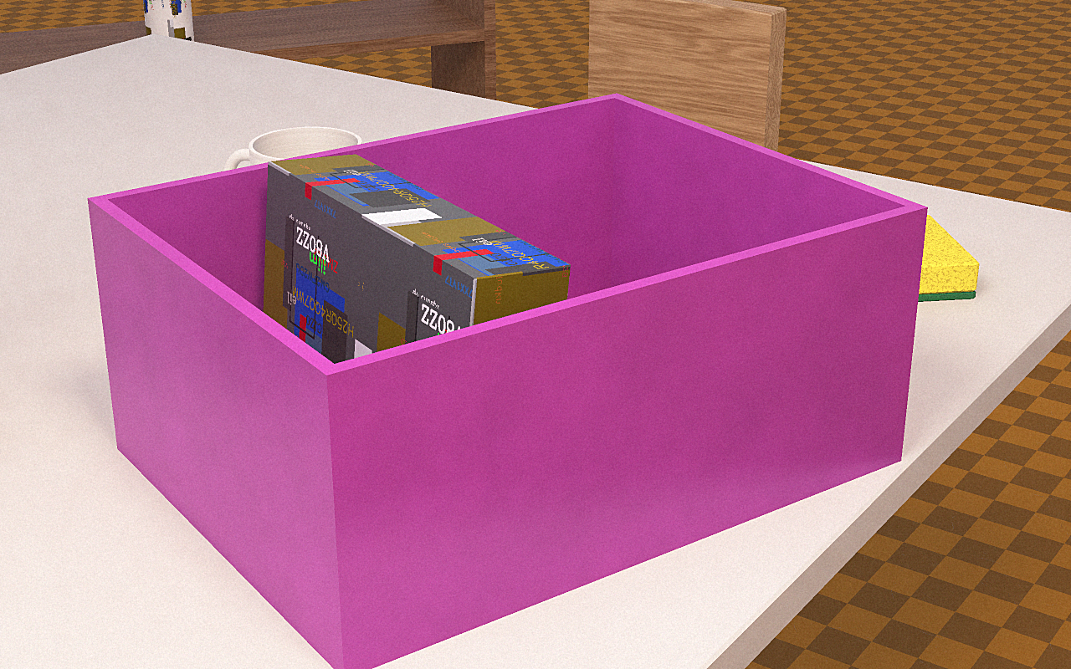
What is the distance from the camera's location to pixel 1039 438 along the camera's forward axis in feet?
8.080

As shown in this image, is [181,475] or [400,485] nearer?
[400,485]

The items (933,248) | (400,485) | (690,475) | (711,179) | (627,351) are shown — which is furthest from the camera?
(933,248)

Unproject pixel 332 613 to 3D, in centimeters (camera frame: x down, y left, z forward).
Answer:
(13.9, 10.1, 81.0)

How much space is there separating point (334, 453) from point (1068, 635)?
1.471 metres

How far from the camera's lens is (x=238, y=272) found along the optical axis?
40.91 inches

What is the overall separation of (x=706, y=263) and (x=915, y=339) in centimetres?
37.6

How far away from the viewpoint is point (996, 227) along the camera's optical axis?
141.4 centimetres

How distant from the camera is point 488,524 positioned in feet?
2.753

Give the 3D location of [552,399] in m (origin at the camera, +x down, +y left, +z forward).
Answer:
(0.033, -0.009, 0.835)

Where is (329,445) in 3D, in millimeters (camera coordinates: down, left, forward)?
(52, 97, 764)

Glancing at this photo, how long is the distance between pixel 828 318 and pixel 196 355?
0.359m

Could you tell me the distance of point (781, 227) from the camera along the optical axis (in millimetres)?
1054

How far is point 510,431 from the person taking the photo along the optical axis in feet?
2.710

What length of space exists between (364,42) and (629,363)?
1596 mm

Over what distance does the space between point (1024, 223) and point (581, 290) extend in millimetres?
449

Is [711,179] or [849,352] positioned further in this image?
[711,179]

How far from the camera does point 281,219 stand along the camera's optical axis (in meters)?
1.000

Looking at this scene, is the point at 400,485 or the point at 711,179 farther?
the point at 711,179

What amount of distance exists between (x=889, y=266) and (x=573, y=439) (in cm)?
23.4

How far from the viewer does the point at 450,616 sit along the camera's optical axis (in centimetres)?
84.6

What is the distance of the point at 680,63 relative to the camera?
3.125 meters

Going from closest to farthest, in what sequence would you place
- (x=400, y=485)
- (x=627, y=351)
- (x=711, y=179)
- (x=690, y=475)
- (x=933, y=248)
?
(x=400, y=485) → (x=627, y=351) → (x=690, y=475) → (x=711, y=179) → (x=933, y=248)
